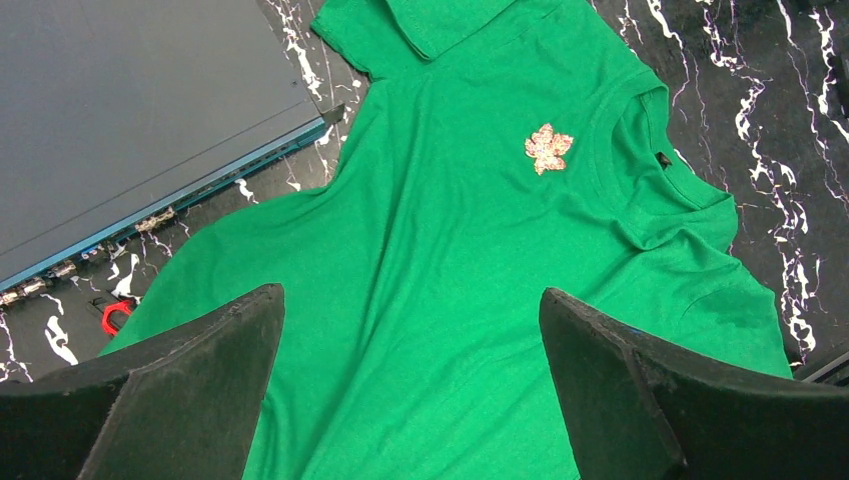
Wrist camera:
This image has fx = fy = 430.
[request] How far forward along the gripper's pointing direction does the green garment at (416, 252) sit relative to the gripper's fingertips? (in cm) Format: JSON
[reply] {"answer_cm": 14.9}
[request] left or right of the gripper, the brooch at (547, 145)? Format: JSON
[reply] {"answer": "right"}
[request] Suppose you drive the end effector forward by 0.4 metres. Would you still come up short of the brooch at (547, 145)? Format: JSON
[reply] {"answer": false}
